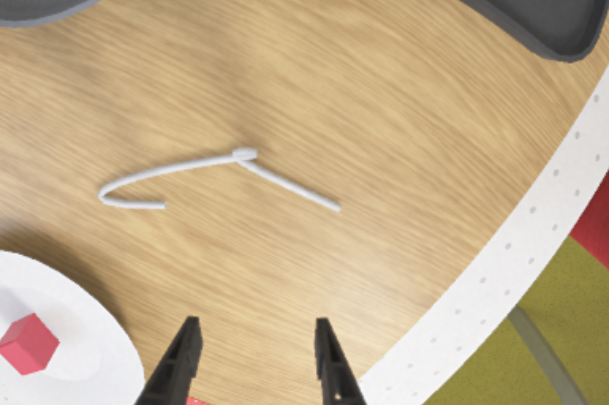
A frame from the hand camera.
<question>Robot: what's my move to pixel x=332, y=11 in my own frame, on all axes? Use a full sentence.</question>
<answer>Getting the fingertips onto pixel x=332, y=11 requires moving 3.2 cm to the right, 12.5 cm up and 5.8 cm forward.</answer>
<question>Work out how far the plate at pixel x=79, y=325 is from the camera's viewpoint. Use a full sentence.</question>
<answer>The plate at pixel x=79, y=325 has a depth from the camera of 22.1 cm.</answer>
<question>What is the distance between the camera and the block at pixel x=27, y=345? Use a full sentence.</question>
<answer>Relative to the camera, the block at pixel x=27, y=345 sits at a depth of 19.9 cm.</answer>
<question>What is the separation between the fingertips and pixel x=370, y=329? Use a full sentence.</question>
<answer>Right now, pixel x=370, y=329 is 10.7 cm from the gripper tips.</answer>
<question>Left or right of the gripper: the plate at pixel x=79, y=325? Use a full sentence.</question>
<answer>Relative to the end effector, the plate at pixel x=79, y=325 falls on the left.</answer>
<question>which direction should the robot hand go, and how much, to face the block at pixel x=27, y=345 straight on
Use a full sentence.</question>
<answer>The end effector points straight at the block at pixel x=27, y=345 after shifting 15.5 cm to the left and 5.1 cm down.</answer>
